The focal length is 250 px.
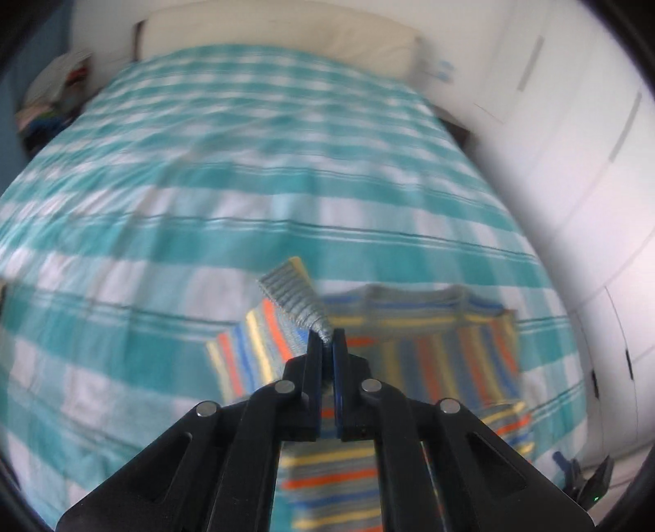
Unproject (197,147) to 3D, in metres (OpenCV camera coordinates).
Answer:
(-0.308, -0.300, 0.503)

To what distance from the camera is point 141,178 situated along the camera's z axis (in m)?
0.401

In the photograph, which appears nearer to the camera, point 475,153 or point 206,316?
point 206,316

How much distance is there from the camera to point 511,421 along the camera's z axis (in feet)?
0.824

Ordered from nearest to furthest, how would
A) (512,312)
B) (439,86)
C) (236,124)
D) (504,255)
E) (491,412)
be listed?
(491,412)
(512,312)
(504,255)
(236,124)
(439,86)

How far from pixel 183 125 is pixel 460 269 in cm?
81.8

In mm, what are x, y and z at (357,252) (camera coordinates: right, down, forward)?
(50, -29, 384)

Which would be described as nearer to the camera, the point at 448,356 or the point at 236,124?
the point at 448,356

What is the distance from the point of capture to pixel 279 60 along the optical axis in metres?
0.913

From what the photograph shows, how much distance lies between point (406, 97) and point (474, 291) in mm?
1175

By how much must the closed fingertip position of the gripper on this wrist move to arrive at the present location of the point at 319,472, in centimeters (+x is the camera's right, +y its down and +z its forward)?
(-0.5, 17.2, 6.9)

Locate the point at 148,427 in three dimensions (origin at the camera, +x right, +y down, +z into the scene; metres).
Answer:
(-0.191, 0.169, 0.184)

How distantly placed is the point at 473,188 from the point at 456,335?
52.3cm

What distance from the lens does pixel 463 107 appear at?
150.4 cm

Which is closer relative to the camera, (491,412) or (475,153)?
(491,412)

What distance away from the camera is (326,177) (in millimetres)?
492

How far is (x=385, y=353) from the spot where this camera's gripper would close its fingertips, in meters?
0.195

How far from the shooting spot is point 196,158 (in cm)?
47.2

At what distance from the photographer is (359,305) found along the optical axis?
1.083 feet

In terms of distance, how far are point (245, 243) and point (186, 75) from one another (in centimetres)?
114.5

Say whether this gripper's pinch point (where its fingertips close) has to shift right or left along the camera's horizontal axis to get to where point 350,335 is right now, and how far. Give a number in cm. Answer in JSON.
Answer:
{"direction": "right", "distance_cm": 3.2}

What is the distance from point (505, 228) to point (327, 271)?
1.669 feet

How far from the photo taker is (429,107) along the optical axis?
111.5 cm

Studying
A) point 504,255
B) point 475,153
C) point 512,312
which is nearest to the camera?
point 512,312

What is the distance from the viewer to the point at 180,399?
216mm

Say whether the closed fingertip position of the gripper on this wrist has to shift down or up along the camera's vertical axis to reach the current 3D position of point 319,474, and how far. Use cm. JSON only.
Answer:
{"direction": "down", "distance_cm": 17.4}

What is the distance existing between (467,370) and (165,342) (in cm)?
39.6
